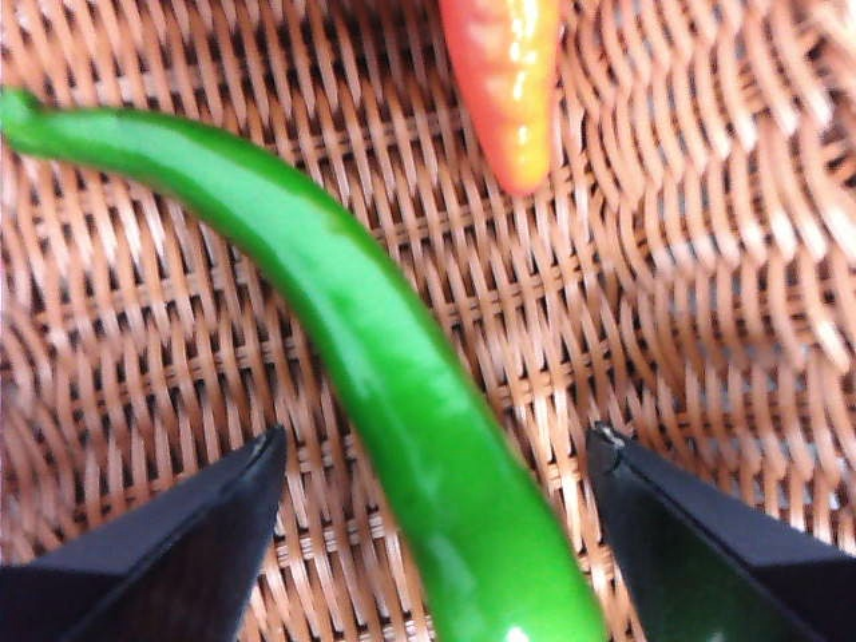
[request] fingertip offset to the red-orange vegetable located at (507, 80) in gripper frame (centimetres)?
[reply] 1.5 centimetres right, 7.4 centimetres up, 2.3 centimetres forward
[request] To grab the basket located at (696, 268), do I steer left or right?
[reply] right
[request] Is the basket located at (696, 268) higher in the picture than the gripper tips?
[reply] yes
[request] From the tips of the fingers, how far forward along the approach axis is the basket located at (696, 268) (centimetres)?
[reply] 2.0 centimetres
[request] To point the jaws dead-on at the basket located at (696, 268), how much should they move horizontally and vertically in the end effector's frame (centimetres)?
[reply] 5.9 centimetres right, 3.4 centimetres up
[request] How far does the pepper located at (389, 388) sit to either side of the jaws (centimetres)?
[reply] 0.9 centimetres left
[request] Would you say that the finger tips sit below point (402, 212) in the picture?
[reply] yes
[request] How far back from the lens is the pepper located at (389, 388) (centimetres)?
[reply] 11.4 centimetres
